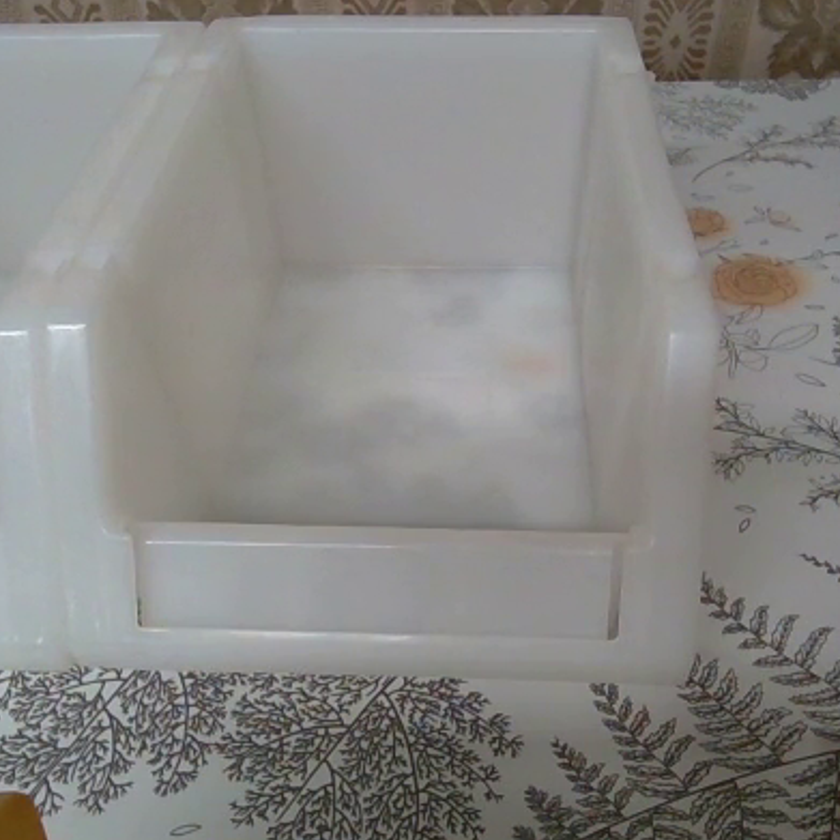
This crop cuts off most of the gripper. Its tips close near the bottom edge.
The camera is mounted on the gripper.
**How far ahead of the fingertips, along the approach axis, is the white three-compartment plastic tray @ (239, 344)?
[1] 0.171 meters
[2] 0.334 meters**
1

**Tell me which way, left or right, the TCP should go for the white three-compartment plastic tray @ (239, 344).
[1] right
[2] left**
2

